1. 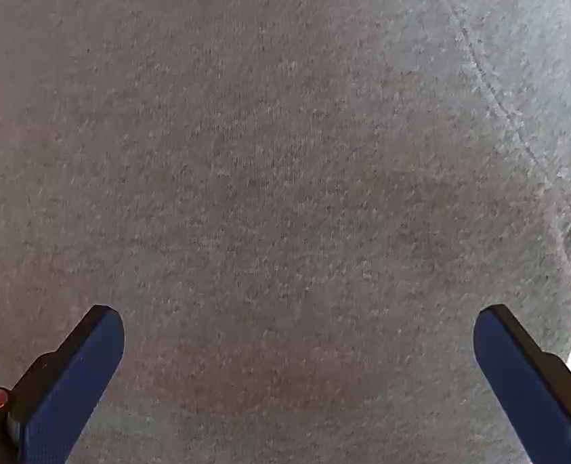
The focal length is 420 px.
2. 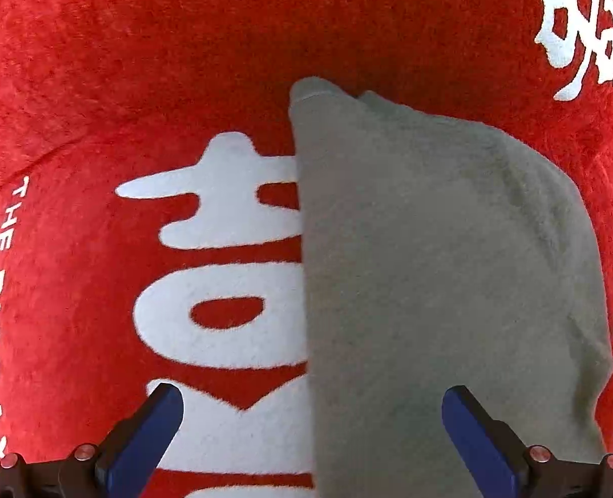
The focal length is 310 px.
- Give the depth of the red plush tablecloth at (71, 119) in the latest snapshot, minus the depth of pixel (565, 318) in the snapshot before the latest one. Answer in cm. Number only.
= 4.4
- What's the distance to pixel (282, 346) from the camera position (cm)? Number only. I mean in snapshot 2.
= 17.4
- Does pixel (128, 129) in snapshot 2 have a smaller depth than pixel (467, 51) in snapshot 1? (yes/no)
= no
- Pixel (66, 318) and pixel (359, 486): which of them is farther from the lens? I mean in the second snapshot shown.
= pixel (66, 318)
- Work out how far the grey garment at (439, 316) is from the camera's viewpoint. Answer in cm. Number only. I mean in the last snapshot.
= 13.9
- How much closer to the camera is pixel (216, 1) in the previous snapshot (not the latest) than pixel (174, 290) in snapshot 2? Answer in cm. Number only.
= 3.1
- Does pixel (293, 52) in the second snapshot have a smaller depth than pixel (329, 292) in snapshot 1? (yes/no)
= no
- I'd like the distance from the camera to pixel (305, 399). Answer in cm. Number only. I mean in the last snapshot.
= 16.2
